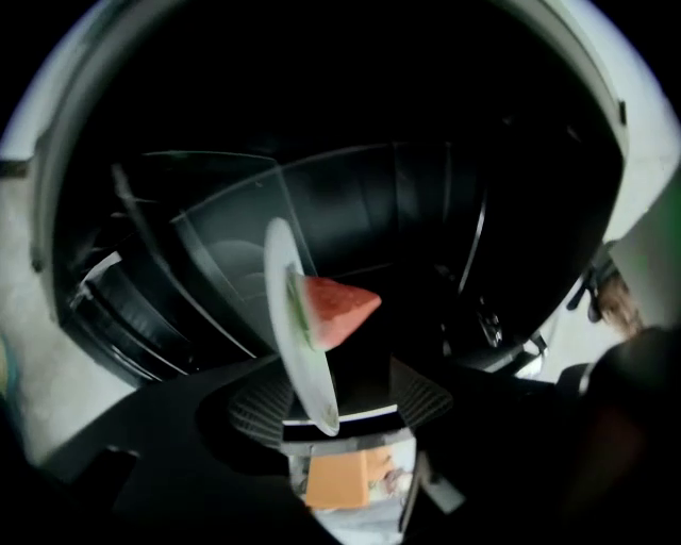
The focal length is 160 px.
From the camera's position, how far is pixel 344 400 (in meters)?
0.203
